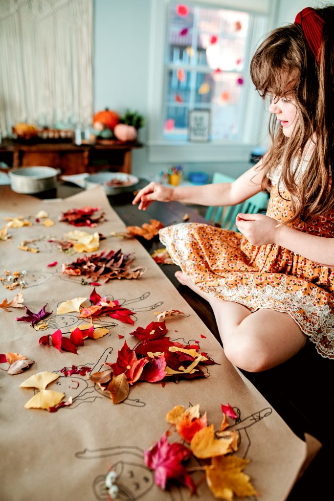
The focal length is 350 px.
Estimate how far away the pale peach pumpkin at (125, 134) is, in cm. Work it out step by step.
Edge pixels: (113, 133), (137, 133)
Physical span ≈ 19.5 cm
Span in pixels = 137 - 113 = 24 px
Distance = focal length · physical span / span in pixels = 350 · 19.5 / 24 = 284.4 cm
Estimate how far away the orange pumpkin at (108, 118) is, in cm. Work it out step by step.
Edge pixels: (92, 119), (119, 119)
Physical span ≈ 22.8 cm
Span in pixels = 119 - 92 = 27 px
Distance = focal length · physical span / span in pixels = 350 · 22.8 / 27 = 295.6 cm
